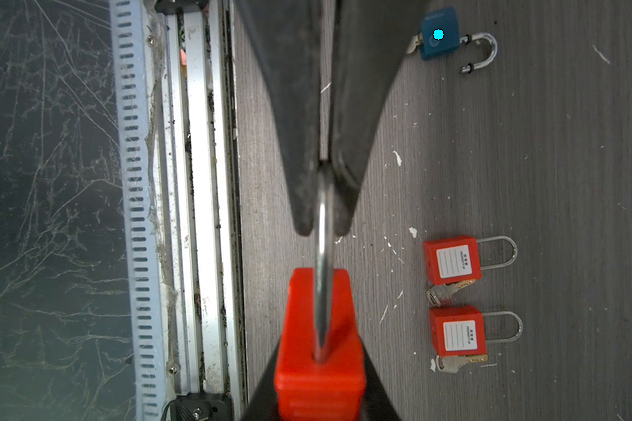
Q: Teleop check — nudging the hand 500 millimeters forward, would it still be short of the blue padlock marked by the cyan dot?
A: no
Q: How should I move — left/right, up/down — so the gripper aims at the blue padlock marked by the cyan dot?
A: The move is 120 millimeters to the right and 120 millimeters up.
